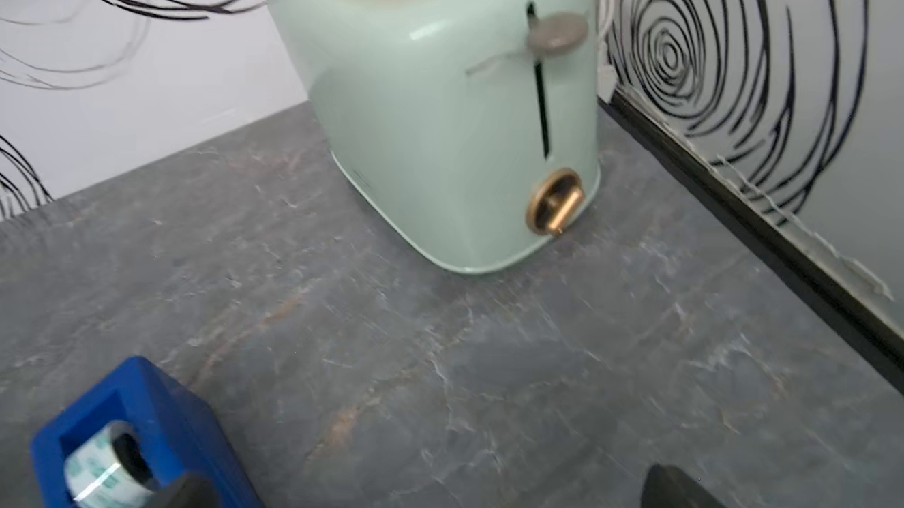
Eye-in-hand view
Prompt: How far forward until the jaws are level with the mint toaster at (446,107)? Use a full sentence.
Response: Projected onto the approach axis, the distance from the fingertips to the mint toaster at (446,107) comes to 14 centimeters.

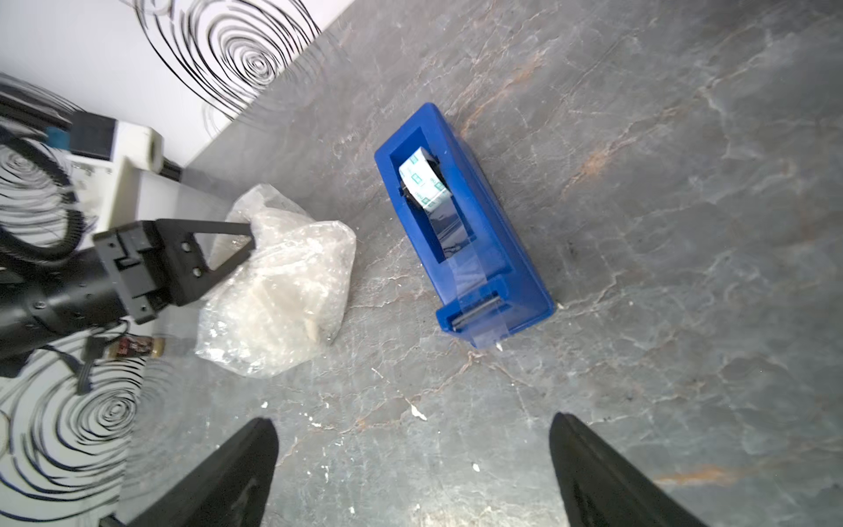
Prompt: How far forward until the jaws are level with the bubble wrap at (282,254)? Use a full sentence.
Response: Projected onto the approach axis, the distance from the fingertips to the bubble wrap at (282,254) comes to 14 centimeters.

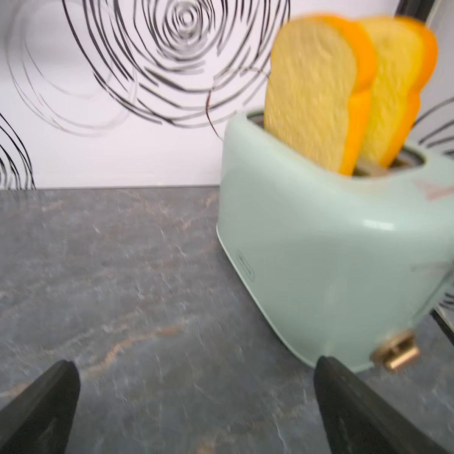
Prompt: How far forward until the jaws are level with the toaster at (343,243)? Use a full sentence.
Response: Projected onto the approach axis, the distance from the fingertips to the toaster at (343,243) comes to 7 centimeters.

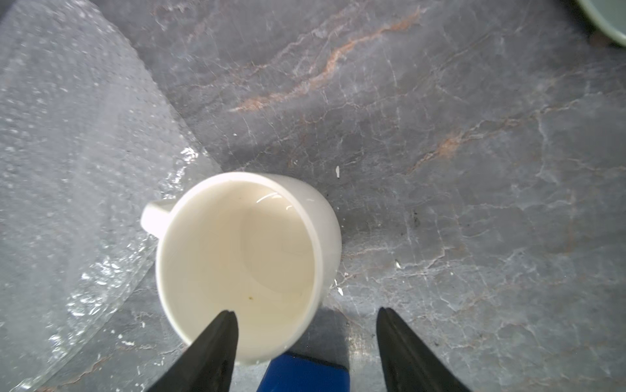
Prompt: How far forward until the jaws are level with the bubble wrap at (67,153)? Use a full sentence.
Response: Projected onto the approach axis, the distance from the fingertips to the bubble wrap at (67,153) comes to 16 centimeters.

